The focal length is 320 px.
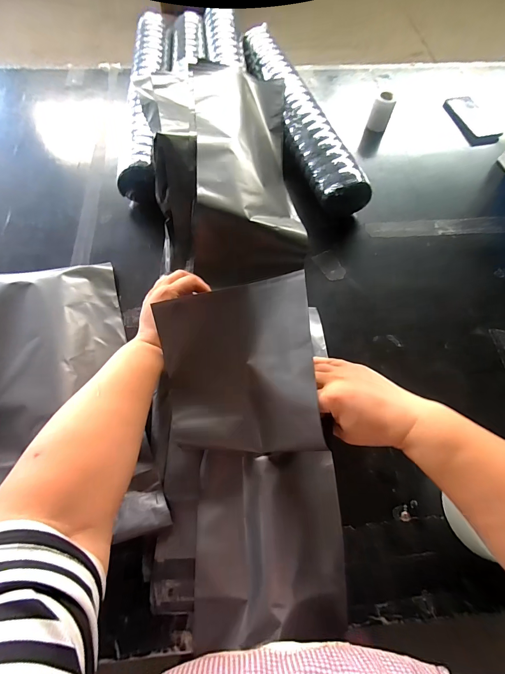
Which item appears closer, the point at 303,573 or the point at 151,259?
the point at 303,573

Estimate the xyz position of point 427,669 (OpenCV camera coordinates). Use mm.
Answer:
(144, 275, 263)

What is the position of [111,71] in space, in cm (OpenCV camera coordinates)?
(-37.6, -70.7, 84.8)

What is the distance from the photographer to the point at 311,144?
645 millimetres

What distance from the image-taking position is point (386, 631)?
37.8cm

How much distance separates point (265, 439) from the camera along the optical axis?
1.298 feet

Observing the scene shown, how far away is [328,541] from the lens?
0.39 metres

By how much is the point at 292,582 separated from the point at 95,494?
0.24 meters

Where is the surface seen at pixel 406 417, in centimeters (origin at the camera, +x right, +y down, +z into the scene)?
(15.5, 8.1, 32.2)

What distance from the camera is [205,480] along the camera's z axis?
417 millimetres

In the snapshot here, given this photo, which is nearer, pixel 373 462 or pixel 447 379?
pixel 373 462

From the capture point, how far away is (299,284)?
1.222 feet

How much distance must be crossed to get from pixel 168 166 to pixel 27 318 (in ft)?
1.12

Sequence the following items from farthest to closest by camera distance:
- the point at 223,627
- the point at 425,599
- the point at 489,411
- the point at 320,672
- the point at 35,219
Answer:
1. the point at 35,219
2. the point at 489,411
3. the point at 425,599
4. the point at 223,627
5. the point at 320,672

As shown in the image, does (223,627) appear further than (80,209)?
No

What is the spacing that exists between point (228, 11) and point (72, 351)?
947 mm

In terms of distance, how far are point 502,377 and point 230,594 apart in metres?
0.53

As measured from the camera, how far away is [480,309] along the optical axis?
56.6cm

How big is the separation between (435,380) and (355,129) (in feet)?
2.33

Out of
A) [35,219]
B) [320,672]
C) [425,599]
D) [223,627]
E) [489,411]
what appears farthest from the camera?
[35,219]

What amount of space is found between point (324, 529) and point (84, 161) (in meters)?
0.82

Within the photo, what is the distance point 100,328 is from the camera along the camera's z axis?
0.50 meters

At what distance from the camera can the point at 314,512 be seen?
39.5 cm
